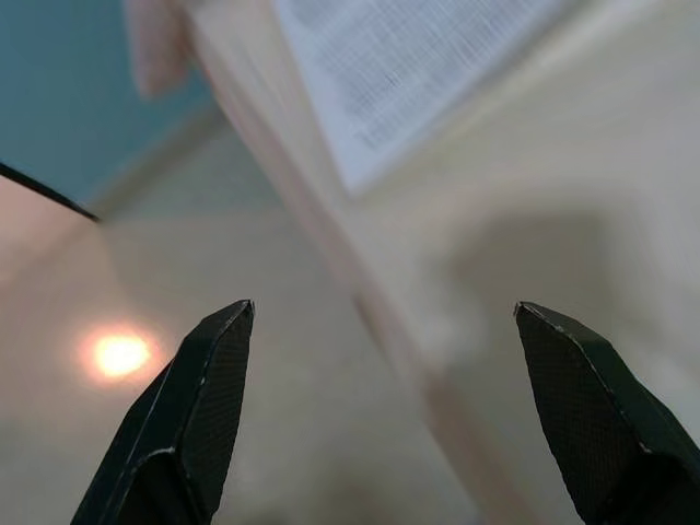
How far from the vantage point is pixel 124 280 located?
88.5 cm

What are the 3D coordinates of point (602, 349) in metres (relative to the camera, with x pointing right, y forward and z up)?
(0.048, 0.082, -0.017)

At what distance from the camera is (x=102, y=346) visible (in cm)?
84.8

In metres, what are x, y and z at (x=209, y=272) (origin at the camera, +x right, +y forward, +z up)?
(-0.252, 0.824, -0.030)

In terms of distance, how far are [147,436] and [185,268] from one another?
2.710 ft

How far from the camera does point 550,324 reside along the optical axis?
9.3 cm

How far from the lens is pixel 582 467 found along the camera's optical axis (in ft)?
0.261

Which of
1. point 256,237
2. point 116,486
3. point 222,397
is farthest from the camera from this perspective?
point 256,237

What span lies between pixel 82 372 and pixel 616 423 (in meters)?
0.962

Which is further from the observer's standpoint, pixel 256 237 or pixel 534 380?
pixel 256 237

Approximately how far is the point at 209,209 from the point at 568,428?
85.5cm

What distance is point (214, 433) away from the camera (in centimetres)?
7.9

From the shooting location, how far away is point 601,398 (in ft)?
0.246

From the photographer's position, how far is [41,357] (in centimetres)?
88.8

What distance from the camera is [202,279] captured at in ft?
2.708

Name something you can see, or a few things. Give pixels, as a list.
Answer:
- paper sheet (405, 66)

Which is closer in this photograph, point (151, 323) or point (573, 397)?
point (573, 397)
